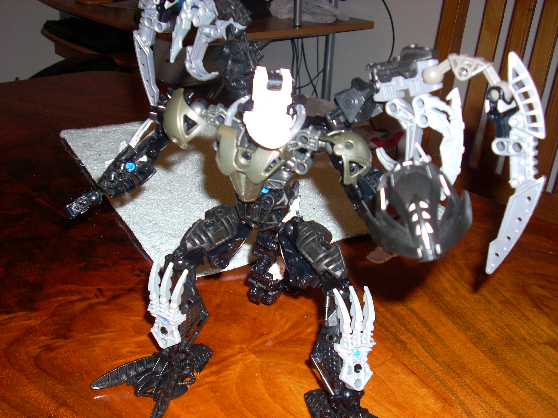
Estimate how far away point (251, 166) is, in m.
0.333
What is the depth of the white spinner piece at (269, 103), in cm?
32.6
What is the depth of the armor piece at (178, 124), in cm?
38.0
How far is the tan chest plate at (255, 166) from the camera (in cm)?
34.2
